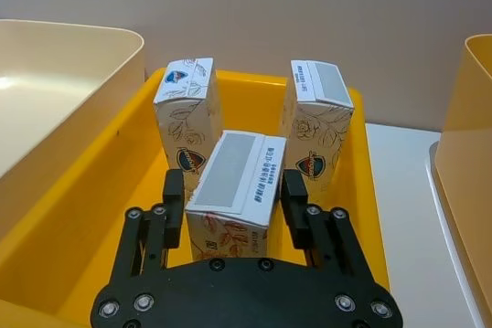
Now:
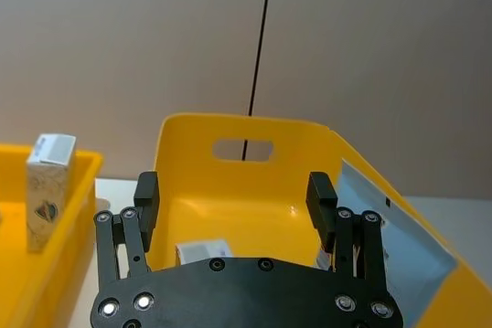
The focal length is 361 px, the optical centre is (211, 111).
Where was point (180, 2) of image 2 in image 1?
out of view
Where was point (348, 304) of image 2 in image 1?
on the gripper
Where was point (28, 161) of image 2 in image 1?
[299, 99]
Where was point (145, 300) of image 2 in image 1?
on the gripper
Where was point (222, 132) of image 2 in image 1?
out of view
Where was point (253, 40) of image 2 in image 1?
out of view
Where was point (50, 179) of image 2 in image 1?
[327, 125]
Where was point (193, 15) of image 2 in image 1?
out of view
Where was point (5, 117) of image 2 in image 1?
[217, 39]
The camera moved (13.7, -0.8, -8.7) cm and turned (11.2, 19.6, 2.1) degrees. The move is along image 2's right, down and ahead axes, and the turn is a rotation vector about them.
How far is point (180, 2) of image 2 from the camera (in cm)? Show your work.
In image 1: out of view, so can't triangulate
Depth ≈ 41.8 cm
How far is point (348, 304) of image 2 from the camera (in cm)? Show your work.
In image 1: it moves with the camera, so can't triangulate
Depth ≈ 10.5 cm
